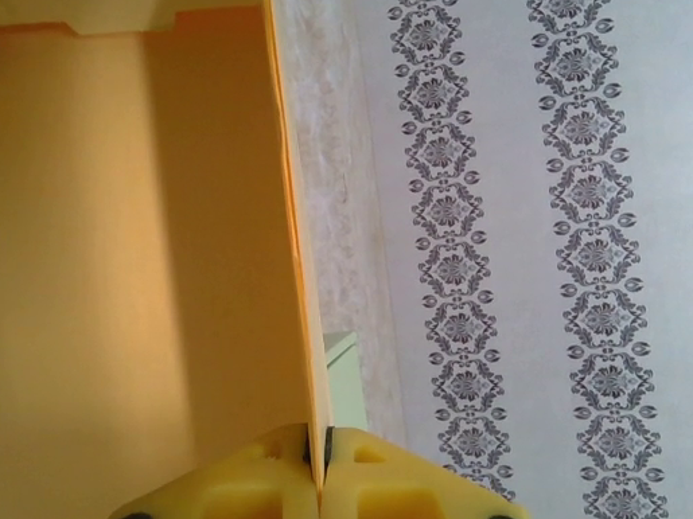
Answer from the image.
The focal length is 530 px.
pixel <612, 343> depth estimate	0.506 m
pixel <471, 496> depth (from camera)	0.068 m
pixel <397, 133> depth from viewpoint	0.550 m
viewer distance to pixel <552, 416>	0.525 m
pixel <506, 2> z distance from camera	0.513 m
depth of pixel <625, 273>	0.499 m
